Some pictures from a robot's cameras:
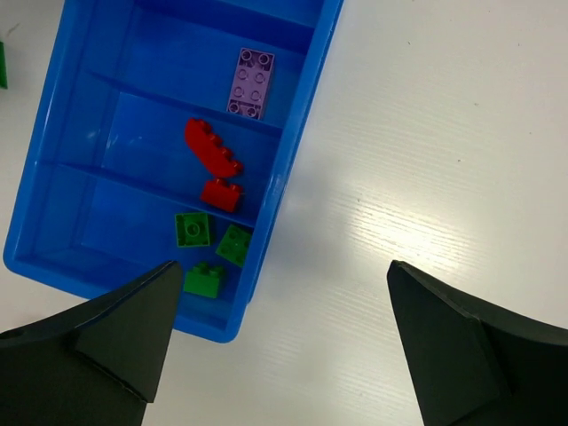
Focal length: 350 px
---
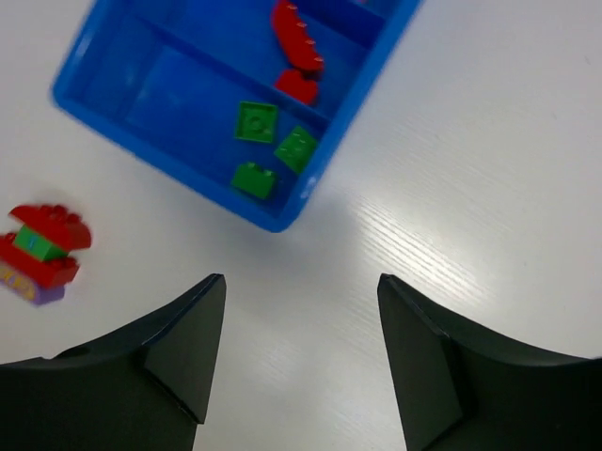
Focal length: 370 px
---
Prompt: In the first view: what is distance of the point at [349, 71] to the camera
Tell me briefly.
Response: About 331 mm.

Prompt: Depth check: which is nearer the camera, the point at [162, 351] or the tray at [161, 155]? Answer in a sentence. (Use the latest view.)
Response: It's the point at [162, 351].

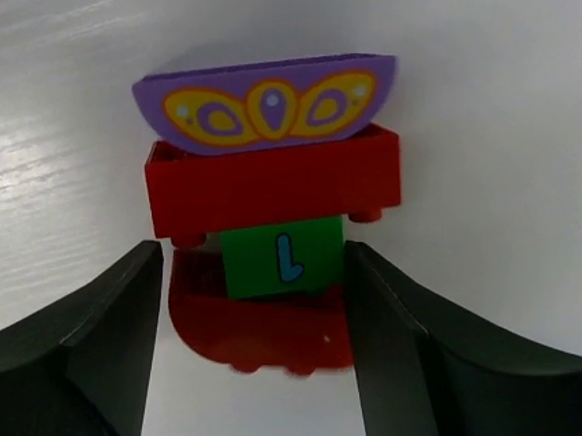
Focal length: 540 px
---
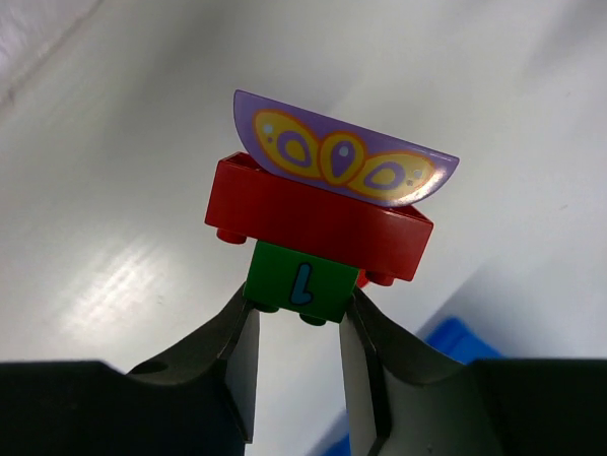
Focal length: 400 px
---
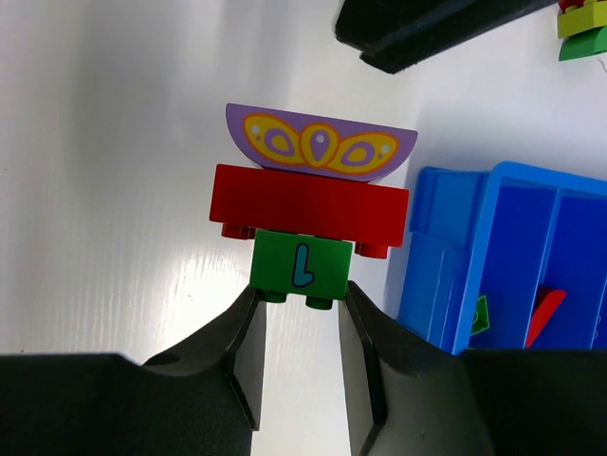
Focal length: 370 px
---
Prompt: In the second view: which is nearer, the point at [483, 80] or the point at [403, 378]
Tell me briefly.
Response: The point at [403, 378], by the look of it.

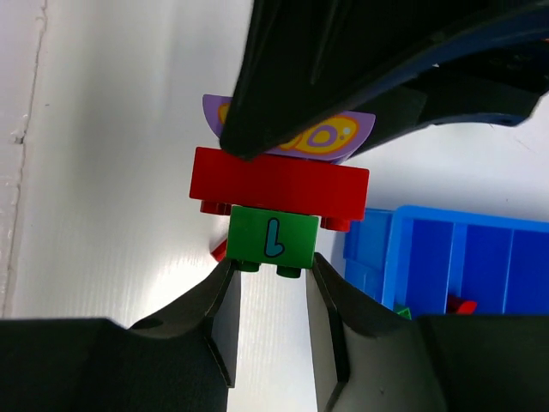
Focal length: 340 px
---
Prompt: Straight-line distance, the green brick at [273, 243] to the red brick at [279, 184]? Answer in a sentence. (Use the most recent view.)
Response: It's about 21 mm.

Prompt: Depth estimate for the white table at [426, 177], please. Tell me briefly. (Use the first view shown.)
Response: About 331 mm.

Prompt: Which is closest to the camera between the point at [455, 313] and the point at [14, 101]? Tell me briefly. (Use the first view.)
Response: The point at [455, 313], I think.

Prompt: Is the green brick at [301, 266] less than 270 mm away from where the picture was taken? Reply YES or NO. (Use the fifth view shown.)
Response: YES

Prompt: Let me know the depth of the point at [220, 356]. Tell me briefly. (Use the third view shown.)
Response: Maybe 147 mm.

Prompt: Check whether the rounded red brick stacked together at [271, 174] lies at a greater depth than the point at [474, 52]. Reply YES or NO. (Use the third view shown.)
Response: NO

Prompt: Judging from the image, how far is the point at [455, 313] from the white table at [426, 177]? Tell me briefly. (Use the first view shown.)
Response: Estimated: 263 mm.

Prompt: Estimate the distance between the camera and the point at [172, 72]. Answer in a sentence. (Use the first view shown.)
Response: I'd say 338 mm.

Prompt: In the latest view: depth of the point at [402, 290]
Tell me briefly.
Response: Maybe 377 mm.

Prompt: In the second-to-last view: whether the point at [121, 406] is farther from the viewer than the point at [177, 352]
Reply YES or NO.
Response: NO

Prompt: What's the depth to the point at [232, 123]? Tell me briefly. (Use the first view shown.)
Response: Close to 327 mm.

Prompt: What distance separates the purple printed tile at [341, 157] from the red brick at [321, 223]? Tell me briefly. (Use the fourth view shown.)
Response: Around 19 mm, point to point.

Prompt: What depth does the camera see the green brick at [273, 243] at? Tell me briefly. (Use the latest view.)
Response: Close to 120 mm.

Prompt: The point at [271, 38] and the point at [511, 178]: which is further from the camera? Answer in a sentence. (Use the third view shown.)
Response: The point at [511, 178] sits farther back.

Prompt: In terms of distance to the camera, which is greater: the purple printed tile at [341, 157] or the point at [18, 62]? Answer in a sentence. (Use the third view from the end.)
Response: The point at [18, 62] is deeper.

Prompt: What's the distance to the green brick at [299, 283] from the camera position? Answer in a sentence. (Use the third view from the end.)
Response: It's about 117 mm away.

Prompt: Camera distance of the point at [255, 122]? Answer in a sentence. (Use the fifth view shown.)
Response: Its depth is about 119 mm.

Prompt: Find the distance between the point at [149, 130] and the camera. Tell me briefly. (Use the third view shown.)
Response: 153 mm, roughly.

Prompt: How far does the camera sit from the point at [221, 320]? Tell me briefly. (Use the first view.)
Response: Close to 283 mm.

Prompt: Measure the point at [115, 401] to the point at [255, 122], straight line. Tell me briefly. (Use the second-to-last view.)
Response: roughly 96 mm

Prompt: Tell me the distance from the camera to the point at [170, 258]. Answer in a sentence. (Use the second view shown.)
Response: I'd estimate 347 mm.

